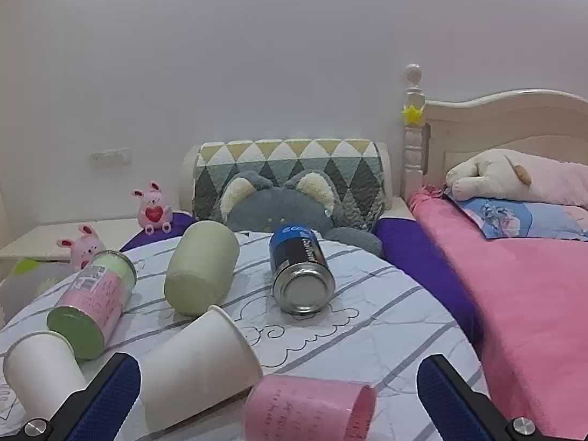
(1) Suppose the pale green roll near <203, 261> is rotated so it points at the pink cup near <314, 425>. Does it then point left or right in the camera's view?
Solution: right
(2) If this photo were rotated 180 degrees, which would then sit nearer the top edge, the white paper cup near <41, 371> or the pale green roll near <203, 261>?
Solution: the white paper cup
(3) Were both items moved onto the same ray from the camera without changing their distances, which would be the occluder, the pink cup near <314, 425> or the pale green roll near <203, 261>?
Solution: the pink cup
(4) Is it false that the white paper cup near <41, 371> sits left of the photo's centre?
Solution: no
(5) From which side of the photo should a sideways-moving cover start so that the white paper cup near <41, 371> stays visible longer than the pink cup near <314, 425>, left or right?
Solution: right
